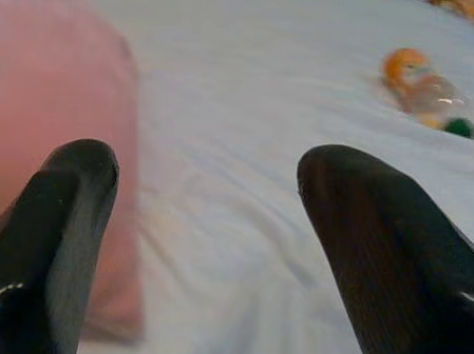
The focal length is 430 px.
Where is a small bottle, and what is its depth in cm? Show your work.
Location: (427, 96)
Opposite edges: (413, 115), (449, 81)
Apparent size = √((449 − 413)² + (115 − 81)²) = 50 px
Actual size ≈ 6.4 cm
Distance from the camera = focal length × actual size ÷ apparent size = 430 × 6.4 ÷ 50 = 55.0 cm
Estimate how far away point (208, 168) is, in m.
0.449
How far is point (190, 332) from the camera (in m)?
0.304
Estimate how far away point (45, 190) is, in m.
0.074
